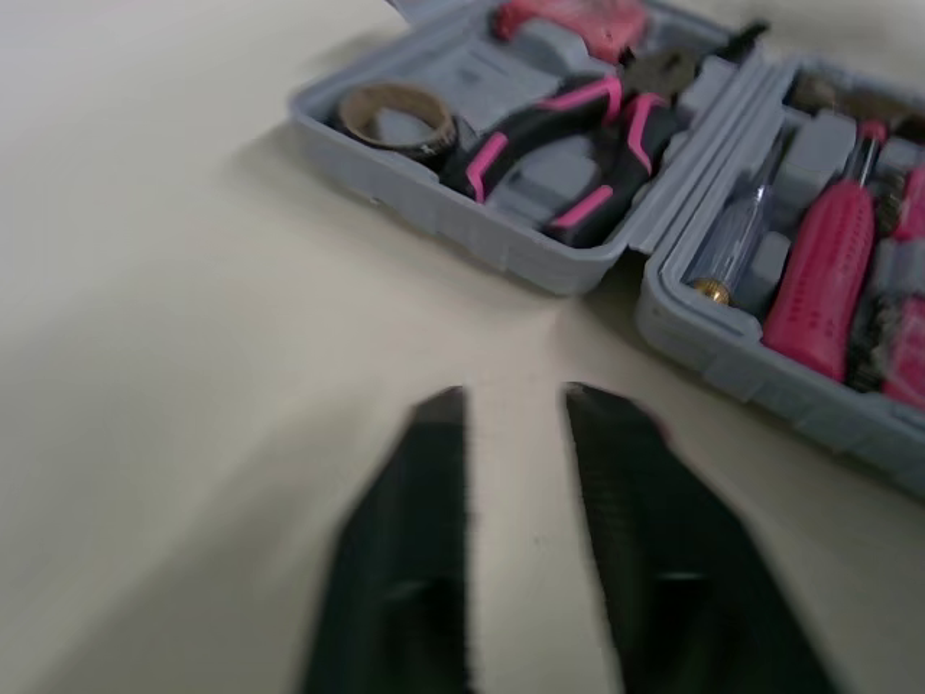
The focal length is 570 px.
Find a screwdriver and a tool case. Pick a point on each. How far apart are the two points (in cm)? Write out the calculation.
Screwdriver: at (807, 326), depth ~ 14.6 cm
Tool case: at (733, 112), depth ~ 20.8 cm
Difference across the image ~ 8.3 cm
Depth difference = 20.8 - 14.6 = 6.2 cm
Total distance = sqrt(difference across the image**2 + depth difference**2) = sqrt(8.3**2 + 6.2**2) = 10.4 cm
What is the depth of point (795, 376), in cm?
13.5
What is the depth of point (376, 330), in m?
0.15
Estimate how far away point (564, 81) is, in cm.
21.3
